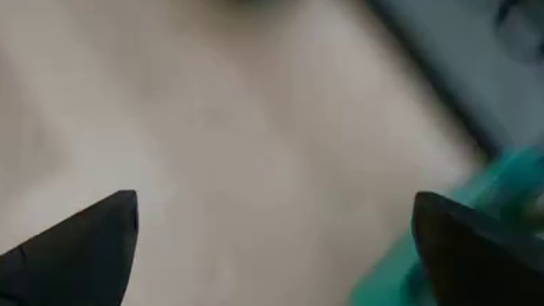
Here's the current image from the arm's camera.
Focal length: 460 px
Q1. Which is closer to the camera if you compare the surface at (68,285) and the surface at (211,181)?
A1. the surface at (68,285)

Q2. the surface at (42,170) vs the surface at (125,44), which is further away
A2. the surface at (125,44)

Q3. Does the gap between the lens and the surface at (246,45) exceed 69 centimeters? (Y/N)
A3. N

